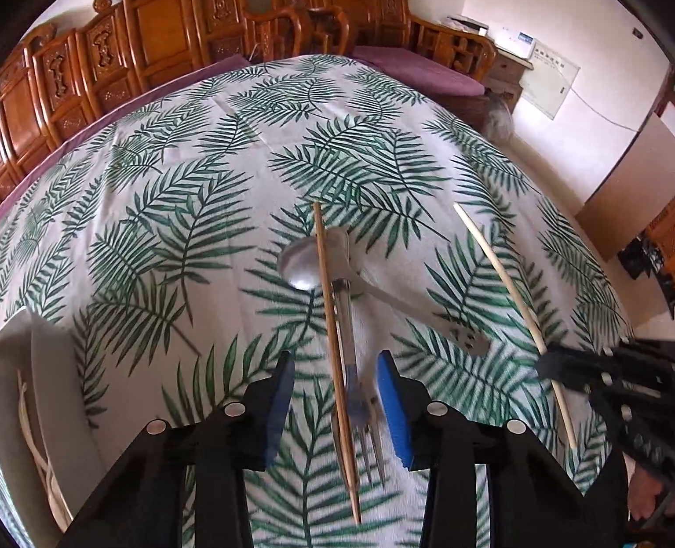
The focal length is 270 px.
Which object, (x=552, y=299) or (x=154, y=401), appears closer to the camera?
(x=154, y=401)

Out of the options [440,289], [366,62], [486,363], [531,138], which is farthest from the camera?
[531,138]

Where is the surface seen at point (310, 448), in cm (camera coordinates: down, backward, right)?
(9.9, -13.0, -1.5)

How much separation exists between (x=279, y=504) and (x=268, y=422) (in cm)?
9.3

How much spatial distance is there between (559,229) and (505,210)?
0.093 metres

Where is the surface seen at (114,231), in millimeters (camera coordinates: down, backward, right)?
(-45, -195, -216)

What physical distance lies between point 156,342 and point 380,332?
0.154 metres

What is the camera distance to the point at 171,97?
1.155 feet

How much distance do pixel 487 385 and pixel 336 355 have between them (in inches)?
4.33

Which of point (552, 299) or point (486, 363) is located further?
point (552, 299)

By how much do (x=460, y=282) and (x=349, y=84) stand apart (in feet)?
1.238

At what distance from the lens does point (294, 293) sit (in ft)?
0.586

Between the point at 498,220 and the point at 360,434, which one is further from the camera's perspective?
the point at 498,220

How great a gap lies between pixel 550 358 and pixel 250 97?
1.515 feet

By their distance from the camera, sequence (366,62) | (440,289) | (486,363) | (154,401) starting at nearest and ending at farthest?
(154,401), (486,363), (440,289), (366,62)

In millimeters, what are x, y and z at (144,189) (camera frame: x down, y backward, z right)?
(-94, -225, -205)

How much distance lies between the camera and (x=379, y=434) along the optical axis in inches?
5.40

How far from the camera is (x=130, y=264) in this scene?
180 millimetres

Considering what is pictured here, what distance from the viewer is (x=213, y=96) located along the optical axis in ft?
1.113

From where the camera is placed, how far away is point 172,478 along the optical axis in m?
0.048

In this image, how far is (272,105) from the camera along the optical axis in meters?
0.316

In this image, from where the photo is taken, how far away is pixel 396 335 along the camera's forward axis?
0.555 feet

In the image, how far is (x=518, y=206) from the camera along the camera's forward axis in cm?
25.2
